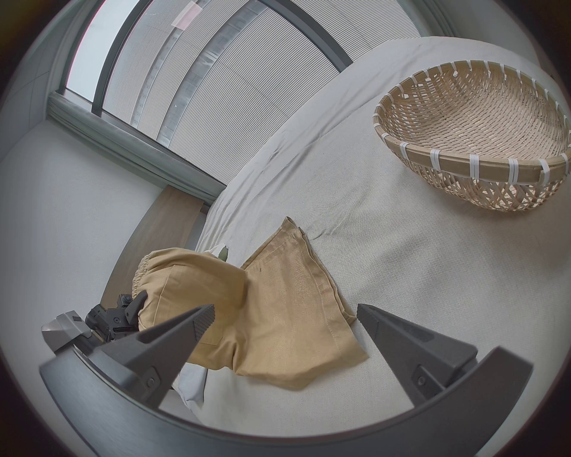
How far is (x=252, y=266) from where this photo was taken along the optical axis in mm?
355

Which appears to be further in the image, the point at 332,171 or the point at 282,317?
the point at 332,171

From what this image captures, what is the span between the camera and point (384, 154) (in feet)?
0.699

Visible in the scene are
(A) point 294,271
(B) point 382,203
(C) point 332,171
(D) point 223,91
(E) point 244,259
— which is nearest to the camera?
(B) point 382,203

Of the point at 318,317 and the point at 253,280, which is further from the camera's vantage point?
the point at 253,280

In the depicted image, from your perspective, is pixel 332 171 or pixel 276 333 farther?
pixel 332 171

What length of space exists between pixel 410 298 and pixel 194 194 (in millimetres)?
1548

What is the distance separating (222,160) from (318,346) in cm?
139.2

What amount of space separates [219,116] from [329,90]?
801mm

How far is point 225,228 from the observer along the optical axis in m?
0.677

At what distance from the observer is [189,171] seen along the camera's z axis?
1.134 metres

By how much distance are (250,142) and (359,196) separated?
3.802ft

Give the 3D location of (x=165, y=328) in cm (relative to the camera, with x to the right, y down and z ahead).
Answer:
(-5.3, 4.4, 5.1)

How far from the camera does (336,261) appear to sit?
20.7 centimetres

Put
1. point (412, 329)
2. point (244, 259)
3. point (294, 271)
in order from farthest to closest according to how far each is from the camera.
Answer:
point (244, 259) > point (294, 271) > point (412, 329)

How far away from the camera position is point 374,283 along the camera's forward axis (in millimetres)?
154

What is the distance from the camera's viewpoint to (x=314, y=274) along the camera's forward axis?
218mm

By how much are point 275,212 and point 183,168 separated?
1177 millimetres

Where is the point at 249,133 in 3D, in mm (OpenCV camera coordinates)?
(-271, -736, 1057)

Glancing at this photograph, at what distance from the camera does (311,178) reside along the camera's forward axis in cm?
34.5

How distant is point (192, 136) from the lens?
3.318 ft

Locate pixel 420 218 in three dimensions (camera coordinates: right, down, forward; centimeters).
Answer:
(15.0, -1.2, 13.7)

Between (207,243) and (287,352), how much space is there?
31.49 inches
